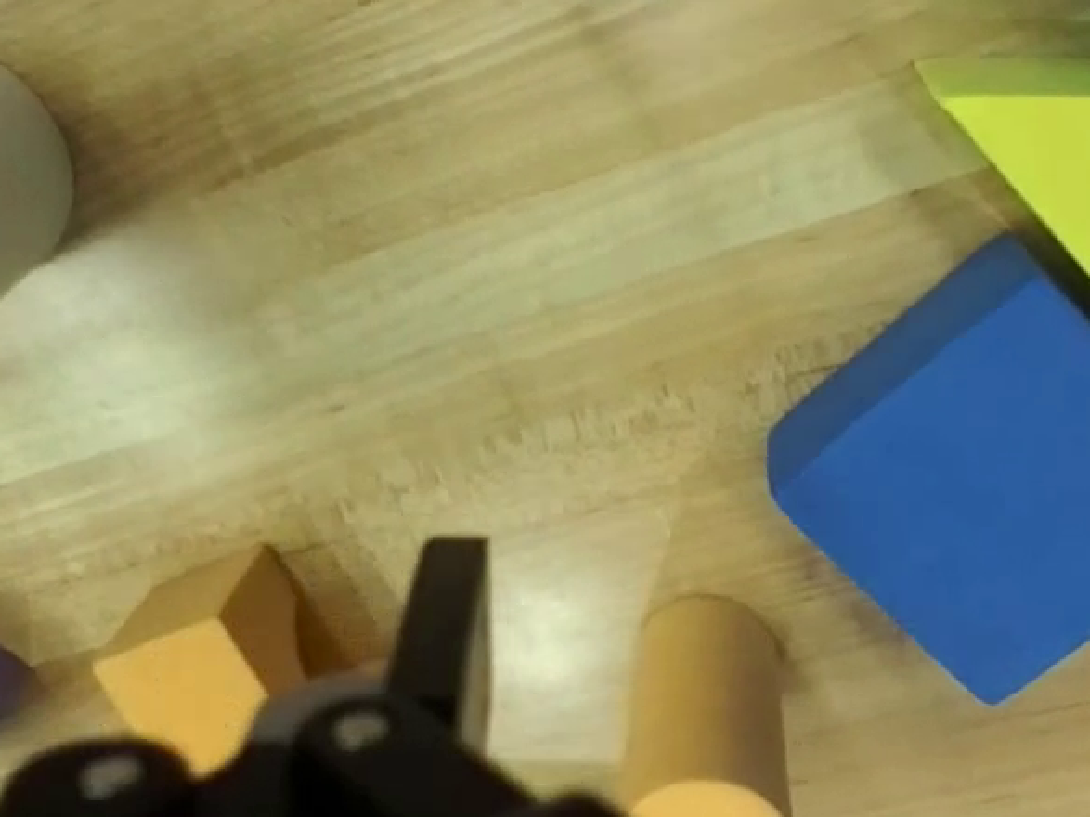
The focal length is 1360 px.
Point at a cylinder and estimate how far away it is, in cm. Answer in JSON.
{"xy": [706, 788], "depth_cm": 28.0}
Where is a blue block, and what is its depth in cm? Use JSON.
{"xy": [994, 476], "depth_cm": 28.7}
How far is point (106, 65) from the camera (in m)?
0.309
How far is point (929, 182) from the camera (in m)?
0.301
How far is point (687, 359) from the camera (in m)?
0.324
